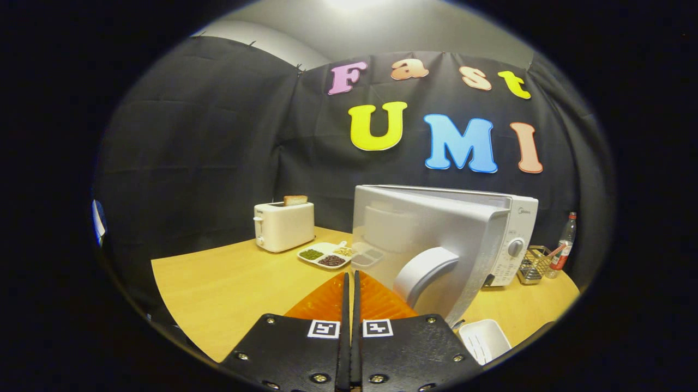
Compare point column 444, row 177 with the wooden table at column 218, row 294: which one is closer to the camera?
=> The wooden table at column 218, row 294 is closer to the camera.
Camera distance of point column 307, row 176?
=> It's 0.938 metres away.
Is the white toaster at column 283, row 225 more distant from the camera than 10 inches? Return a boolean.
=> true
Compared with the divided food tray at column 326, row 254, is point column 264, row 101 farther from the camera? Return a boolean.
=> true
